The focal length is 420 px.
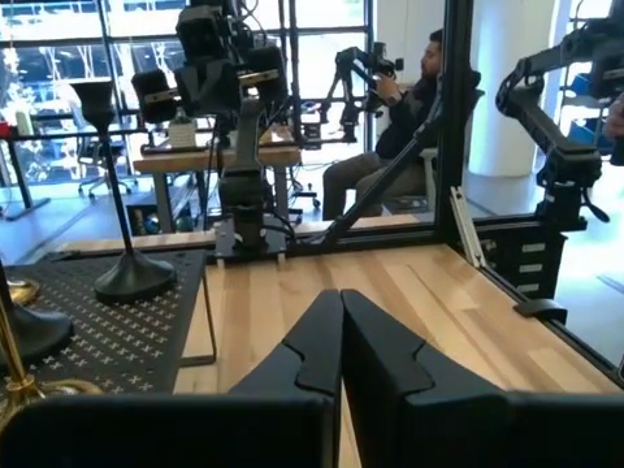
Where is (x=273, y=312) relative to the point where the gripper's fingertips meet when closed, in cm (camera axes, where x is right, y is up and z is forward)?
(-6.5, -9.6, 51.2)

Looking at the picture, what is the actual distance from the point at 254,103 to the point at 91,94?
271mm

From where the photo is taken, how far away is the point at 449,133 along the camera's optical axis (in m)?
0.803

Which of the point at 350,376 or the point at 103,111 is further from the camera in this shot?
the point at 103,111

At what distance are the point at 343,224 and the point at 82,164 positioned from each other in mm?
4544

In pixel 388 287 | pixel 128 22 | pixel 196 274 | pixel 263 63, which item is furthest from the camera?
pixel 128 22

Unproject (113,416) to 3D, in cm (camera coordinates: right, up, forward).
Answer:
(-1.7, -1.5, 3.4)

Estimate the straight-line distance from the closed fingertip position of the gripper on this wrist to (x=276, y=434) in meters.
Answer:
0.075

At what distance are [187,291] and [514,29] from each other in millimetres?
4547

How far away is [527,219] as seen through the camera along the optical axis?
35.55 inches

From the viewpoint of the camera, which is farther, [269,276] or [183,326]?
[269,276]

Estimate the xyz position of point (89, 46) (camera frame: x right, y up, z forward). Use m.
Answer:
(-2.175, 1.832, 4.048)

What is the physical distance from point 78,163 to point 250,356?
4.765 meters

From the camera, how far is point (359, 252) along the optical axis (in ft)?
2.720

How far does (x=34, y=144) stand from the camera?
14.407 ft

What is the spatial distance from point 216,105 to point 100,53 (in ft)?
14.356

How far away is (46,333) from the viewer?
0.945 feet

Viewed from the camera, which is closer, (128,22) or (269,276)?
(269,276)

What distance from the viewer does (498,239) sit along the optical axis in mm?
872

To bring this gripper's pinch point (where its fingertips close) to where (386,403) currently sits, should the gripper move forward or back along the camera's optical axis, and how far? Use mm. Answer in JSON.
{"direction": "back", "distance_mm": 45}

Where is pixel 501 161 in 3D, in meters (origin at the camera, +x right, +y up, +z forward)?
(1.922, 0.732, 4.310)

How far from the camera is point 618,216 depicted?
3.841m

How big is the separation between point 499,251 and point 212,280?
1.913ft

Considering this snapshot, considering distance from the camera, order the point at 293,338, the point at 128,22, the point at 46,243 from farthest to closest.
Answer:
the point at 128,22 > the point at 46,243 > the point at 293,338

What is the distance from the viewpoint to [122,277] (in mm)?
367

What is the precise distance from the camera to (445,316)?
592 mm

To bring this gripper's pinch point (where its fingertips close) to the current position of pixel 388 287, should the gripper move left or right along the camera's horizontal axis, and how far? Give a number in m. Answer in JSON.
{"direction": "right", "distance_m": 0.115}
